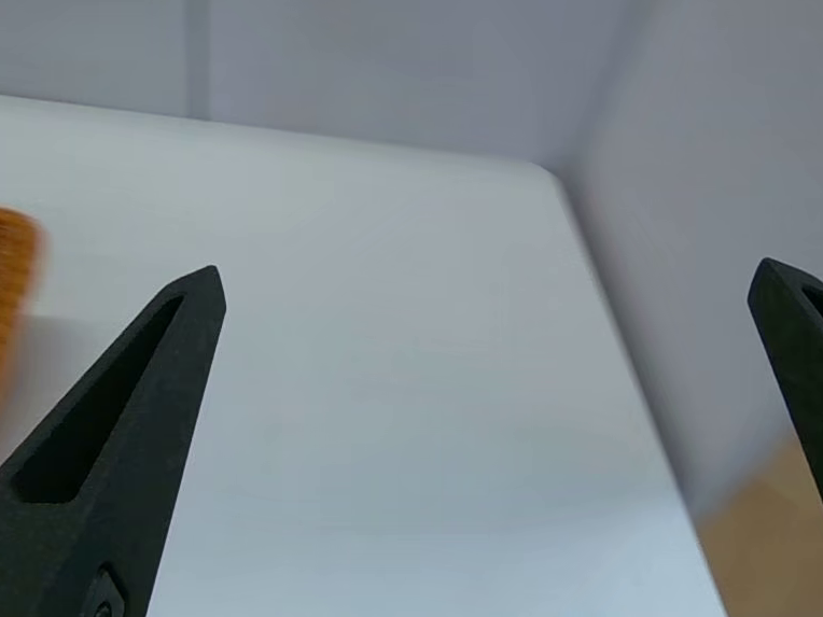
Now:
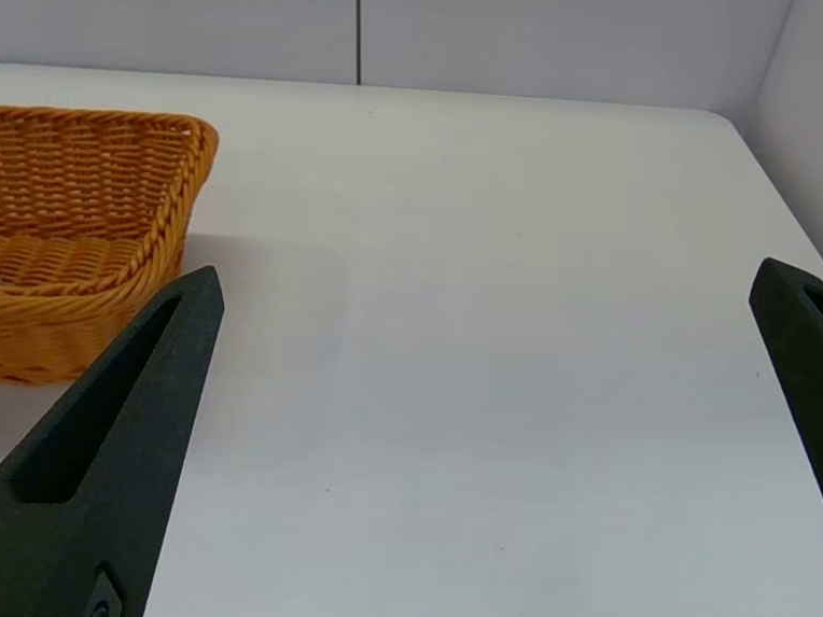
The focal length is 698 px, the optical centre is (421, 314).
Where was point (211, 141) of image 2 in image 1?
[39, 234]
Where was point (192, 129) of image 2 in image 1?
[13, 225]
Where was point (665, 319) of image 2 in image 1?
[481, 410]
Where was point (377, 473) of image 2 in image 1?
[211, 599]
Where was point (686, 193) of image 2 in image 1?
[511, 263]
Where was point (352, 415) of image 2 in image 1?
[188, 534]
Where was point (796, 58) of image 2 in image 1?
[613, 132]
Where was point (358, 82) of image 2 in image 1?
[198, 113]
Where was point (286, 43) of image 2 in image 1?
[118, 70]
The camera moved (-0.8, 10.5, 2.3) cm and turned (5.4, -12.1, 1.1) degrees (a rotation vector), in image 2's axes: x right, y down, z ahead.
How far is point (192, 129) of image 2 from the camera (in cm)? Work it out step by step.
Same point in image 1: (13, 225)
Lens distortion: small
Corrected for the turn = (13, 225) rotated by (-5.4, 12.1, -1.1) degrees = (193, 302)
Parallax in y = 302 - 129 = 173 px
Pixels from centre = 302 - 314 = -12 px
Depth = (focal length × move down - pixels from centre × move ahead) / parallax = (698 × 10.5 - (-12) × 2.3) / 173 = (7329 - (-27.6)) / 173 = 7356.6 / 173 = 42.5 cm
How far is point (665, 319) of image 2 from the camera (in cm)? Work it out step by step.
Same point in image 1: (481, 410)
Lens distortion: small
Corrected for the turn = (481, 410) rotated by (-5.4, 12.1, -1.1) degrees = (640, 481)
Parallax in y = 481 - 319 = 162 px
Pixels from centre = 481 - 314 = 167 px
Depth = (focal length × move down - pixels from centre × move ahead) / parallax = (698 × 10.5 - 167 × 2.3) / 162 = (7329 - 384.1) / 162 = 6944.9 / 162 = 42.9 cm
